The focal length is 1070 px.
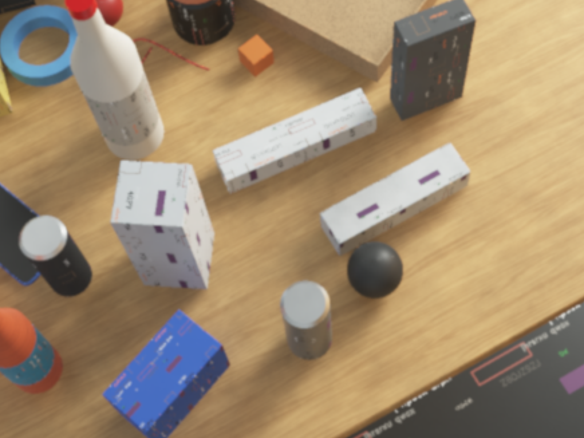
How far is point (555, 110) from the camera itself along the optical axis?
53.50 inches

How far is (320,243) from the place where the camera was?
1.307 meters

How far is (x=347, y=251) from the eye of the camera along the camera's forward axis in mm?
1296

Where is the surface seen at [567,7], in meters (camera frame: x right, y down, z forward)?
(0.369, -0.284, 1.418)

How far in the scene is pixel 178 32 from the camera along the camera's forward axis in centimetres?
141.5

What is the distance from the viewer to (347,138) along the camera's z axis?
1344 millimetres

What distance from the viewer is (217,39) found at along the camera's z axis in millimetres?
1415

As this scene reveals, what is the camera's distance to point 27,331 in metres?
1.134

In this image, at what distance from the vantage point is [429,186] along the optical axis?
4.206 ft

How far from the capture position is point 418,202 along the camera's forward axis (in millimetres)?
1283

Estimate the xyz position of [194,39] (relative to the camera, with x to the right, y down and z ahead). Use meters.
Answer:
(-0.128, -0.238, 1.408)
